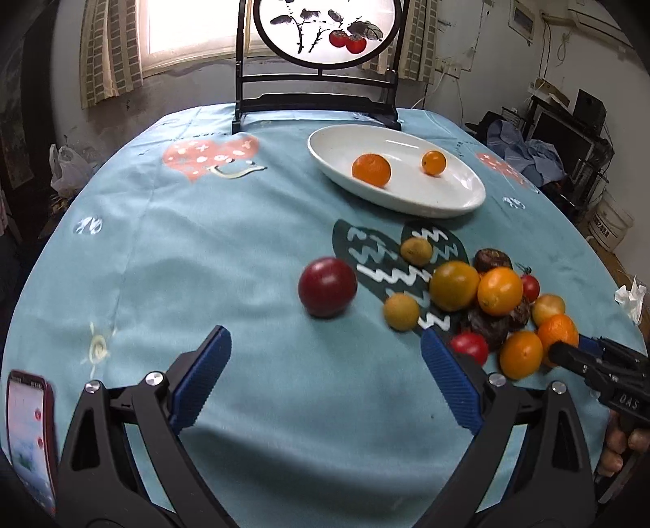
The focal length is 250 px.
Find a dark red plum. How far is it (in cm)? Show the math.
Position in the image: (327, 286)
Edges: (301, 302), (353, 272)
Apparent size = √((353 - 301)² + (302 - 272)²) = 60 px
Physical size ≈ 4.0 cm
Depth = focal length · physical size / apparent size = 250 · 4.0 / 60 = 16.7 cm
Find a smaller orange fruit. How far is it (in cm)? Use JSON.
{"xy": [434, 162], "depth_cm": 33.2}
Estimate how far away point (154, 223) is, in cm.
21.6
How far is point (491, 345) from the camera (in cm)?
14.8
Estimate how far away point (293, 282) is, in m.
0.191
